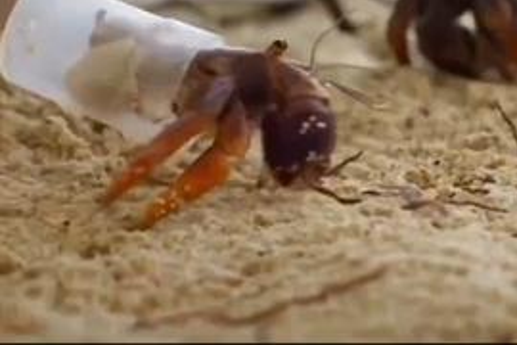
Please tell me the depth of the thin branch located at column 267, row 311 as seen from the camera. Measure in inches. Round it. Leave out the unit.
14
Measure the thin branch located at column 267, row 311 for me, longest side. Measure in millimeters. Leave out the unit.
34
